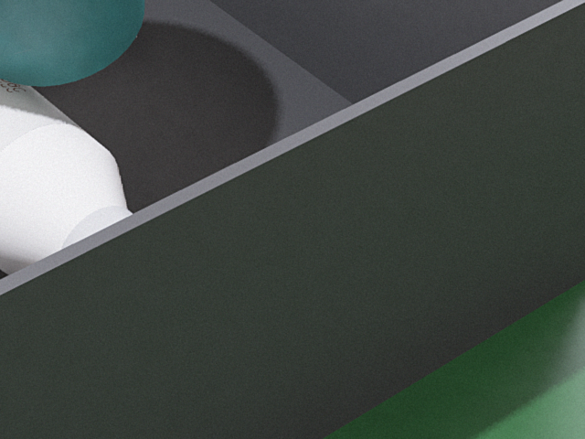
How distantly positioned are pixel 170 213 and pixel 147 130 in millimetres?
215

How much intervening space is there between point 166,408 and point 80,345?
0.157 feet

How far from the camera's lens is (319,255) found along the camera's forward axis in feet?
1.78

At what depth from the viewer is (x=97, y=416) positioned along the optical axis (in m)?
0.51

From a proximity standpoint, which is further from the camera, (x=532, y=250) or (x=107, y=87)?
(x=107, y=87)

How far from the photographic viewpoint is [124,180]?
678 millimetres

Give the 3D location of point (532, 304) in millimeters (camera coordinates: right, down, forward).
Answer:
(77, 27, 638)

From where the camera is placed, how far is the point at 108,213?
60.3 cm

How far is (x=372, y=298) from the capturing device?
572 millimetres

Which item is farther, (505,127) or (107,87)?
(107,87)

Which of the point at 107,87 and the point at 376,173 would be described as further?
the point at 107,87

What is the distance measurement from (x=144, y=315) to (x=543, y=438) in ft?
0.50

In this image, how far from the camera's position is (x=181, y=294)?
0.51 meters

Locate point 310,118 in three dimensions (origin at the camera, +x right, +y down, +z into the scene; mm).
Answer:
(6, -36, 709)

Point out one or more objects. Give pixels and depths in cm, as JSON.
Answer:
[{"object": "bottle", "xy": [49, 180], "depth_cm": 60.5}]

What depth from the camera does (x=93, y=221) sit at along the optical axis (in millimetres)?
600

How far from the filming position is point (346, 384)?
0.59 meters

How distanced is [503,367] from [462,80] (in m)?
0.12
